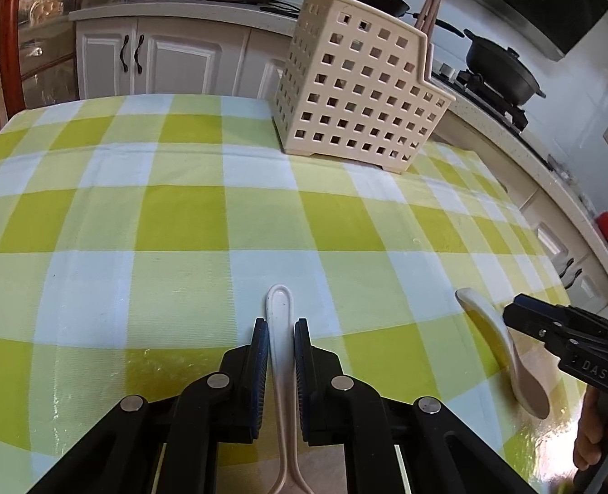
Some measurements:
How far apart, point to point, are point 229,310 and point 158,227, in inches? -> 2.7 in.
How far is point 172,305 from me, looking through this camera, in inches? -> 5.0 in.
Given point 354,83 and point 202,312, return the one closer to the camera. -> Point 202,312.
